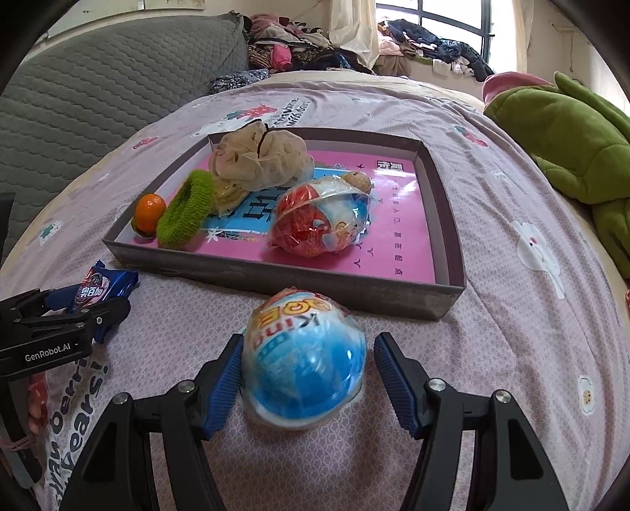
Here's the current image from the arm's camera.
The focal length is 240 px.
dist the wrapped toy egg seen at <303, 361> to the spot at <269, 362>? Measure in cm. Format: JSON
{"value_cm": 1.2}
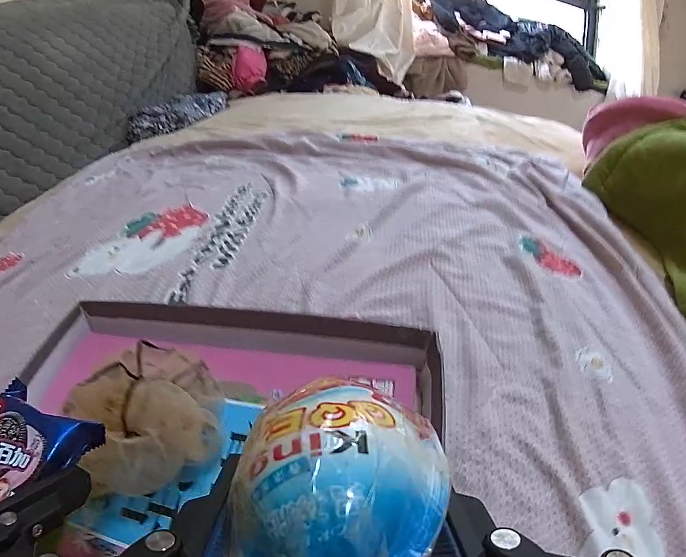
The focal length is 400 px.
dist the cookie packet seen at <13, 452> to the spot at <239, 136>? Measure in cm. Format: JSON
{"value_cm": 73.2}
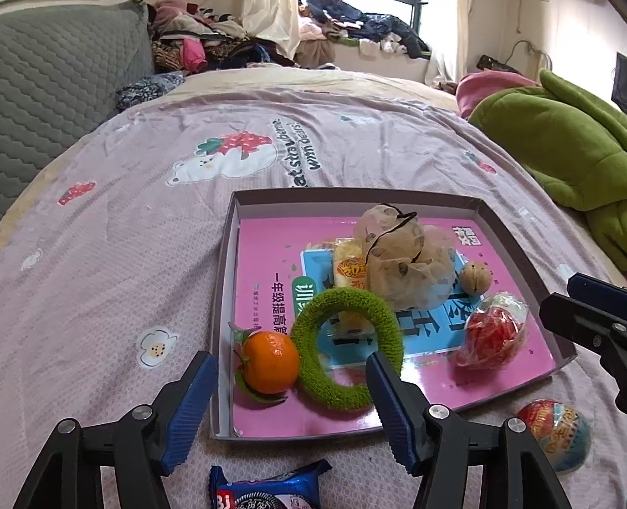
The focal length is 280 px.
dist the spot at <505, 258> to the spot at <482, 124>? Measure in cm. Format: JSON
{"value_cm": 52.8}
